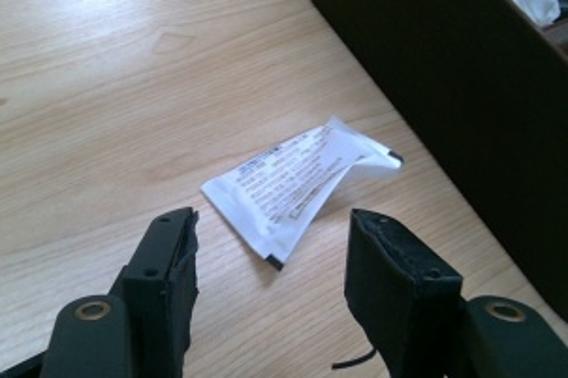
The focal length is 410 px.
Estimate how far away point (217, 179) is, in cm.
15.6
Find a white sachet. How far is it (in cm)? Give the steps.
Pixel: (290, 187)
Edge pixels: (237, 230), (354, 131)
Size in pixels = sqrt((354 - 237)^2 + (230 - 131)^2) = 153 px
Real size: about 5.8 cm
Depth = focal length * real size / size in pixels = 410 * 5.8 / 153 = 15.5 cm
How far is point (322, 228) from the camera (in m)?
0.156
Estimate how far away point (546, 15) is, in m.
0.142
